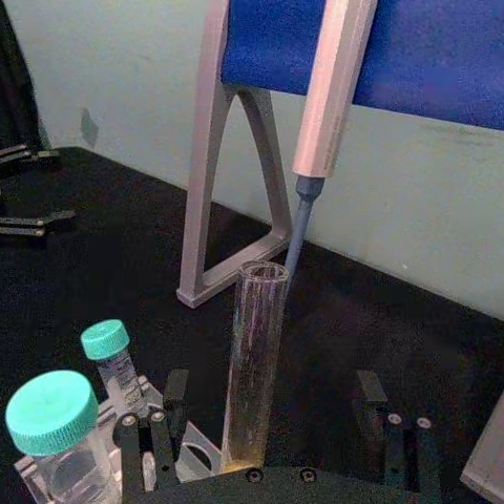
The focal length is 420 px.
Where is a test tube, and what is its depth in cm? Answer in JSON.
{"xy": [261, 282], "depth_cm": 13.7}
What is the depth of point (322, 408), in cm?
30.9
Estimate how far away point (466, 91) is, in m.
0.215
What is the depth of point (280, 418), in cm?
30.4
